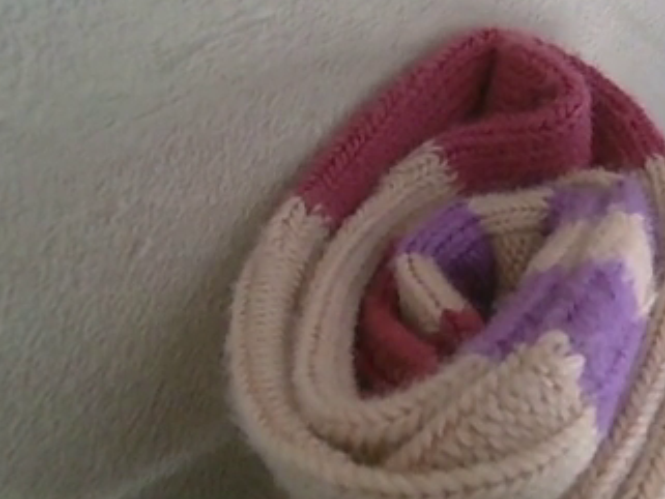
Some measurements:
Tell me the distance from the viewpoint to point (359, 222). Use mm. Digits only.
89
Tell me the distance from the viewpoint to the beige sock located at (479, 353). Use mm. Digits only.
69
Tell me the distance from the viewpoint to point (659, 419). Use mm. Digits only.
70
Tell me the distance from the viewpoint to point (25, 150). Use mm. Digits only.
72
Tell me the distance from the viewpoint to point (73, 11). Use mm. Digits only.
71
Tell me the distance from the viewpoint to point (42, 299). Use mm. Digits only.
77
